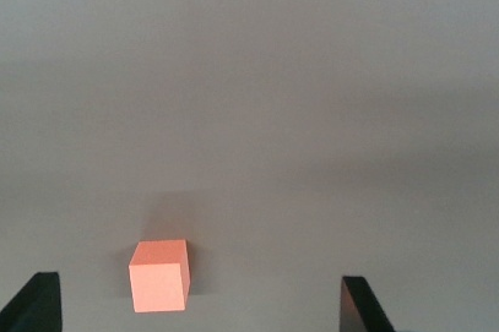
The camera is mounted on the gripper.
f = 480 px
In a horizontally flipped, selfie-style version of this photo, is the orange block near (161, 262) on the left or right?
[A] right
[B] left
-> A
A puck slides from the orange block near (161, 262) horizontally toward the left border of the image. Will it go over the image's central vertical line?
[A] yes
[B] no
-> B
